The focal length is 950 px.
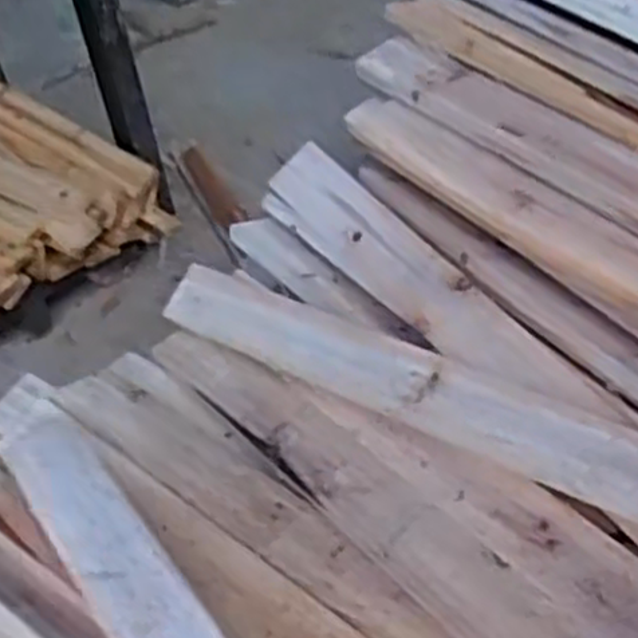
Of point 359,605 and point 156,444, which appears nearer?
point 359,605

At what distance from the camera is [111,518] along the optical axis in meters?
0.62

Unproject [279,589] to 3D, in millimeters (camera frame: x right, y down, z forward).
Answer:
(-25, 172, 604)

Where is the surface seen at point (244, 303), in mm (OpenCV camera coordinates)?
(-55, -10, 763)

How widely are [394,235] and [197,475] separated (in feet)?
0.76

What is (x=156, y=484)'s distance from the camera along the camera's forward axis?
66.4 cm

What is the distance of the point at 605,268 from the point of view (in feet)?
2.09

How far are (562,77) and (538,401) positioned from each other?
0.29 meters

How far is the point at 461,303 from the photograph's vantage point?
2.234 feet

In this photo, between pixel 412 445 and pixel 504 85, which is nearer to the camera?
pixel 412 445

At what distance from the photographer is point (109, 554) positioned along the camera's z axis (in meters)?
0.60

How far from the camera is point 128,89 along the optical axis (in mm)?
1560

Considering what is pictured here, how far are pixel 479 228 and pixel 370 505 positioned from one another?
22.8cm

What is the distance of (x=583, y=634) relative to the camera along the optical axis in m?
0.51

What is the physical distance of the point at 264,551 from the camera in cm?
62.6

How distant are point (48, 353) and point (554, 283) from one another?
124.2cm

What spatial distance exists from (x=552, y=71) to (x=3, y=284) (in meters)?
1.00

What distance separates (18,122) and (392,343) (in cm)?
122.4

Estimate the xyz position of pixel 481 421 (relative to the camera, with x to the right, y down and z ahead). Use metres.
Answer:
(0.107, 0.068, 0.616)

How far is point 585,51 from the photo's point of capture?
0.76 meters

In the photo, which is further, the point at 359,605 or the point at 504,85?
the point at 504,85
